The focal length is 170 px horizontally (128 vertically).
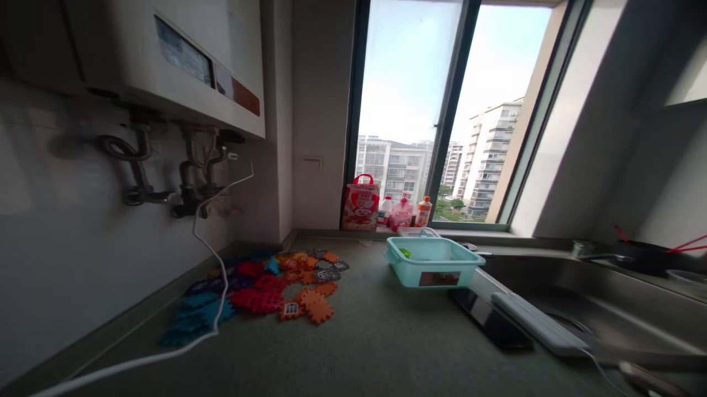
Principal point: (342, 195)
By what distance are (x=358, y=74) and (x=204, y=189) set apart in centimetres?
84.5

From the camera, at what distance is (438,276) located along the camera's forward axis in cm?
48.0

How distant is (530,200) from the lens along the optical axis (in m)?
0.849

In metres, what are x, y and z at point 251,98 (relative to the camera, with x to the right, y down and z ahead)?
(-0.228, -0.322, 0.426)

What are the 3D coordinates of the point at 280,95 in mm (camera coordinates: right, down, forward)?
(-199, -426, 546)

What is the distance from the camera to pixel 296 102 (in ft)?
2.192

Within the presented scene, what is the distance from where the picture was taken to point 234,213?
0.616 metres

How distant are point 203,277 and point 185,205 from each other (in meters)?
0.299

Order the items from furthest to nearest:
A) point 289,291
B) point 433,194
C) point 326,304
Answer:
1. point 433,194
2. point 289,291
3. point 326,304

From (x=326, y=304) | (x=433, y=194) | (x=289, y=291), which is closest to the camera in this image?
(x=326, y=304)

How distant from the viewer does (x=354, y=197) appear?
0.724 meters

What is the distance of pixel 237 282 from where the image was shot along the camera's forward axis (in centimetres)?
47.0

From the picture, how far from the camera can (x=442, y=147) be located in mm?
812

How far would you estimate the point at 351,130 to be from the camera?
79.5 centimetres

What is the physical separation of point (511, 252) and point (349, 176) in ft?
2.828

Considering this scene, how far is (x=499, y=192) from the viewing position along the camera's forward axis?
1012 mm

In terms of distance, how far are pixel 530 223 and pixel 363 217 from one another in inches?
33.04

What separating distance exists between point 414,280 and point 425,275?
0.122ft

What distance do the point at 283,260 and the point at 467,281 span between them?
572mm

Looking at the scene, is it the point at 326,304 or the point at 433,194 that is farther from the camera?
the point at 433,194

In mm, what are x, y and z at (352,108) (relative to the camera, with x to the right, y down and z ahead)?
(44, -515, 757)
